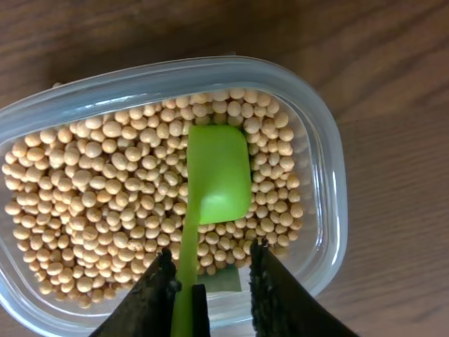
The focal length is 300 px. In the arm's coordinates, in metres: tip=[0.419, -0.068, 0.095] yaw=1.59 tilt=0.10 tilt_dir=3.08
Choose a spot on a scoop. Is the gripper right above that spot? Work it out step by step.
Scoop: at (219, 179)
Going straight down, the gripper lands at: (202, 278)
Gap right in the image ≈ 0.007 m
Gap up in the image ≈ 0.018 m
Image right, in the arm's axes = (cos(yaw), sin(yaw)) = (cos(1.59), sin(1.59)) = (-0.019, 1.000)
Image up, in the arm's axes = (-sin(yaw), cos(yaw)) = (-1.000, -0.019)
Move = gap right × image right + gap up × image up = 0.007 × (-0.019, 1.000) + 0.018 × (-1.000, -0.019) = (-0.018, 0.007) m
Goal = tip + move = (0.419, -0.068) + (-0.018, 0.007) = (0.401, -0.061) m
Distance to move = √((-0.018)² + 0.007²) = 0.019 m
Lined up (within 0.02 m)? 0.019 < 0.02, so yes
